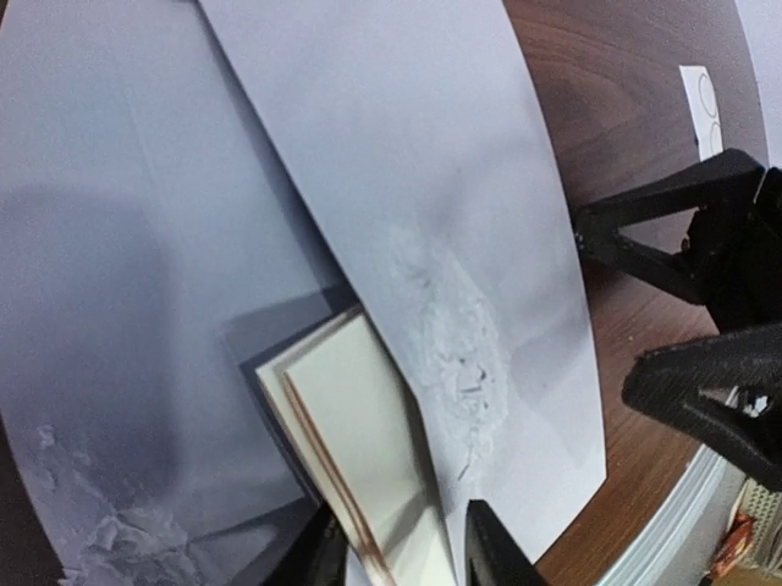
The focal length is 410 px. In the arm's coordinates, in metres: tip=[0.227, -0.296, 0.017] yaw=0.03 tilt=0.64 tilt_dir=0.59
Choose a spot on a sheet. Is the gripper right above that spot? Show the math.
Sheet: at (397, 109)
Where the gripper would land: (398, 512)
Offset right in the image ≈ 0.001 m
Offset up in the image ≈ 0.099 m
Image right, in the arm's axes = (cos(yaw), sin(yaw)) = (cos(0.03), sin(0.03)) = (1.000, 0.030)
Image up, in the arm's axes = (-sin(yaw), cos(yaw)) = (-0.030, 1.000)
Move = offset right · image right + offset up · image up = 0.001 · (1.000, 0.030) + 0.099 · (-0.030, 1.000) = (-0.002, 0.099) m
Target = tip + move = (0.227, -0.296) + (-0.002, 0.099) = (0.225, -0.197) m
Distance to move = √((-0.002)² + 0.099²) = 0.099 m
Lined up (within 0.02 m)? 0.099 ≥ 0.02, so no
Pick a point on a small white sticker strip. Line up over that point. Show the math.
Small white sticker strip: at (699, 86)
Where the gripper would land: (398, 512)
Offset right in the image ≈ 0.248 m
Offset up in the image ≈ 0.196 m
Image right, in the arm's axes = (cos(yaw), sin(yaw)) = (cos(0.03), sin(0.03)) = (1.000, 0.030)
Image up, in the arm's axes = (-sin(yaw), cos(yaw)) = (-0.030, 1.000)
Move = offset right · image right + offset up · image up = 0.248 · (1.000, 0.030) + 0.196 · (-0.030, 1.000) = (0.242, 0.203) m
Target = tip + move = (0.227, -0.296) + (0.242, 0.203) = (0.469, -0.093) m
Distance to move = √(0.242² + 0.203²) = 0.316 m
Lined up before the move (within 0.02 m)? 0.316 ≥ 0.02, so no
